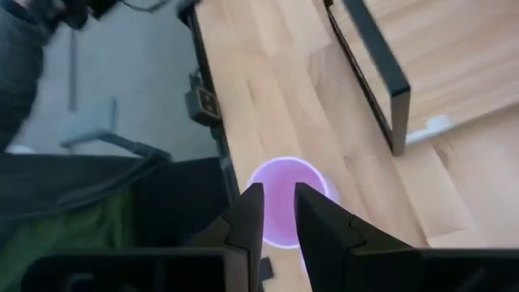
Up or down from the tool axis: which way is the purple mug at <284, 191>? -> Move down.
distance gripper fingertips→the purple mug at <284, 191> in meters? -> I'd put it at 0.222 meters.
